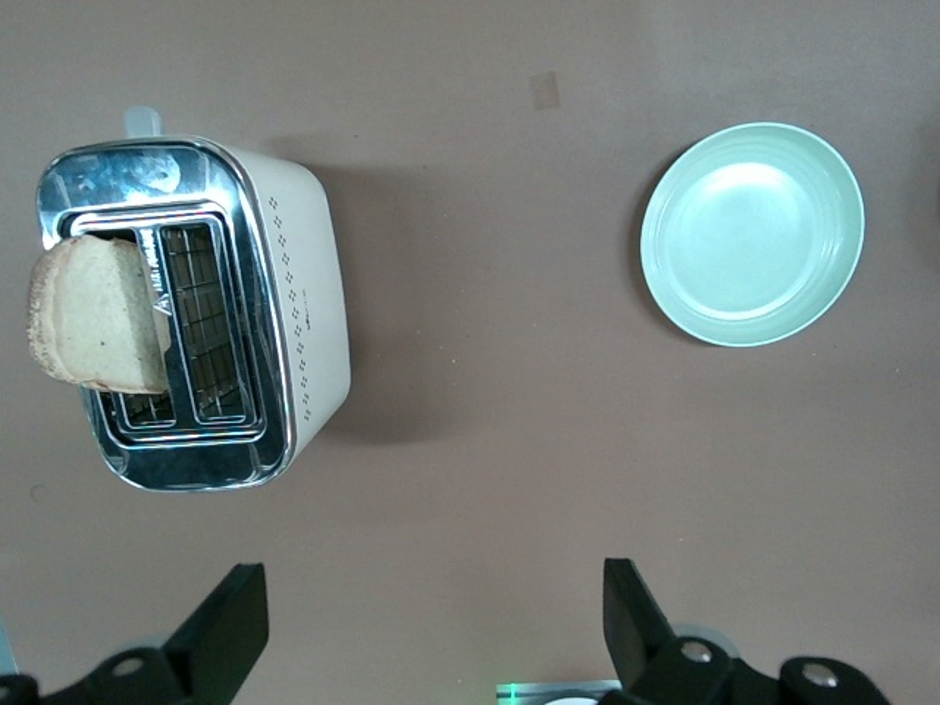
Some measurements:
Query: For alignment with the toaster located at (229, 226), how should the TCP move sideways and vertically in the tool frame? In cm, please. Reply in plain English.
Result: Shift 15.1 cm to the left and 13.0 cm up.
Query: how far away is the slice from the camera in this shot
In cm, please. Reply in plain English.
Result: Somewhere near 36.3 cm.
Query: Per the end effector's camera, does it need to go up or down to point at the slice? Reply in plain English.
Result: Up, toward the slice.
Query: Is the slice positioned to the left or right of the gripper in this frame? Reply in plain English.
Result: It's left for the slice.
